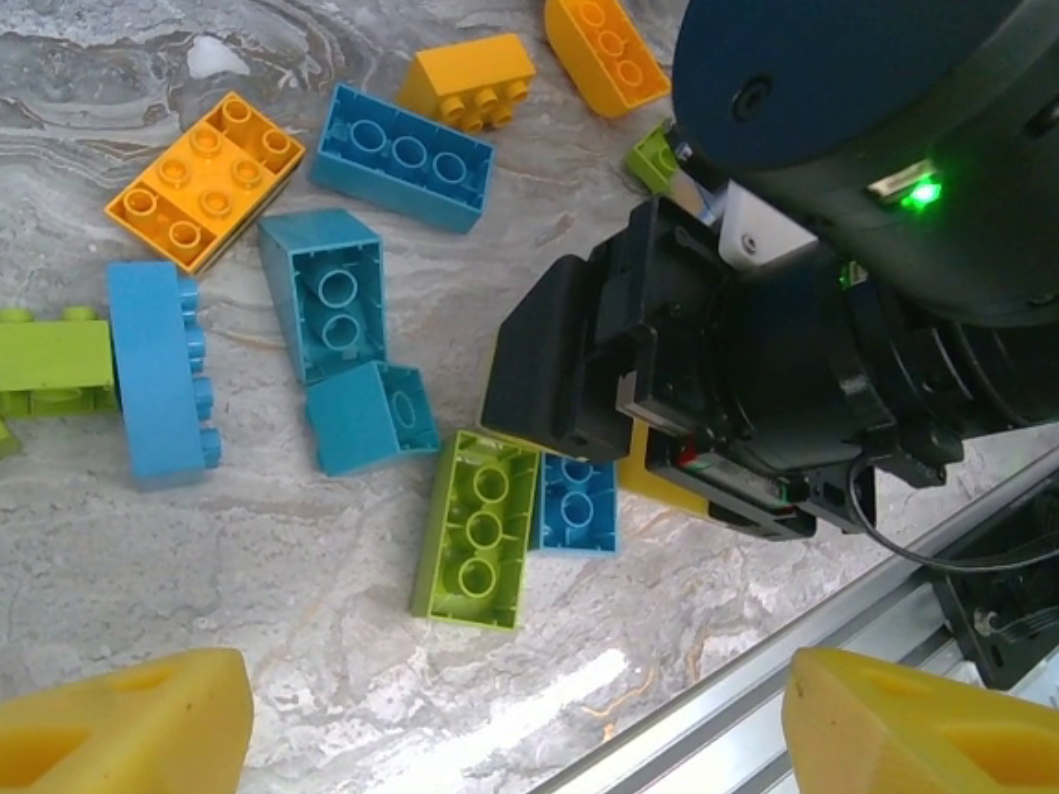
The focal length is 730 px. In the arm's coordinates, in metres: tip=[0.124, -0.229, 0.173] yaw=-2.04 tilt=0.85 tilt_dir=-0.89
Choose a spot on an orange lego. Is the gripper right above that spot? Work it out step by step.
Orange lego: at (188, 205)
Going straight down, the gripper lands at: (306, 661)
Gap right in the image ≈ -0.054 m
Gap up in the image ≈ 0.141 m
Image right, in the arm's axes = (cos(yaw), sin(yaw)) = (cos(-2.04), sin(-2.04)) = (-0.452, -0.892)
Image up, in the arm's axes = (-sin(yaw), cos(yaw)) = (0.892, -0.452)
Move = gap right × image right + gap up × image up = -0.054 × (-0.452, -0.892) + 0.141 × (0.892, -0.452) = (0.150, -0.016) m
Goal = tip + move = (0.124, -0.229) + (0.150, -0.016) = (0.274, -0.245) m
Length of the move = √(0.150² + (-0.016)²) = 0.151 m
Lined up (within 0.02 m)? 0.151 ≥ 0.02, so no
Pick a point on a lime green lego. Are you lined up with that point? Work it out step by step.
Lime green lego: at (487, 476)
Going straight down, the gripper lands at: (306, 661)
Gap right in the image ≈ 0.055 m
Gap up in the image ≈ 0.062 m
Image right, in the arm's axes = (cos(yaw), sin(yaw)) = (cos(-2.04), sin(-2.04)) = (-0.452, -0.892)
Image up, in the arm's axes = (-sin(yaw), cos(yaw)) = (0.892, -0.452)
Move = gap right × image right + gap up × image up = 0.055 × (-0.452, -0.892) + 0.062 × (0.892, -0.452) = (0.030, -0.077) m
Goal = tip + move = (0.124, -0.229) + (0.030, -0.077) = (0.154, -0.306) m
Length of the move = √(0.030² + (-0.077)²) = 0.083 m
Lined up (within 0.02 m)? 0.083 ≥ 0.02, so no
